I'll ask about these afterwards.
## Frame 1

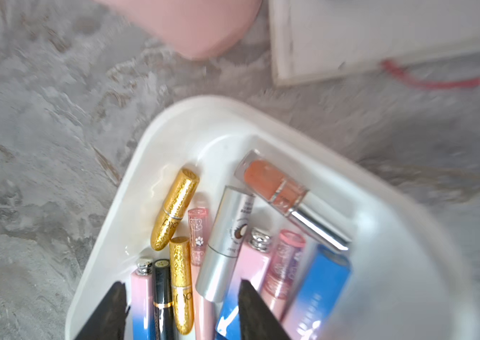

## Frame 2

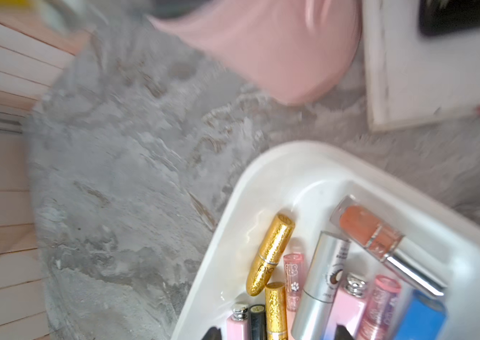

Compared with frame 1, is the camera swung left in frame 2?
yes
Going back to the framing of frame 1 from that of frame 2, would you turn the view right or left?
right
